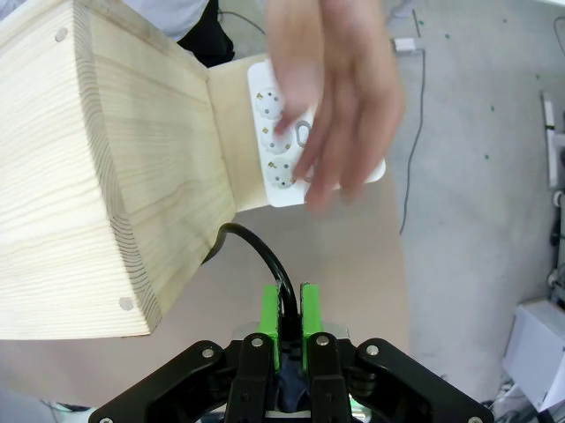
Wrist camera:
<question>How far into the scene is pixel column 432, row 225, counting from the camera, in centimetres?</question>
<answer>146 cm</answer>
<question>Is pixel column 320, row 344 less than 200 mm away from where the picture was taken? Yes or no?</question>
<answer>yes</answer>
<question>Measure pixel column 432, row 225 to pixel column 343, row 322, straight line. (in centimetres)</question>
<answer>114 cm</answer>
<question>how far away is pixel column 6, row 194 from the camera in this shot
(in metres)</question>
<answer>0.13 m</answer>
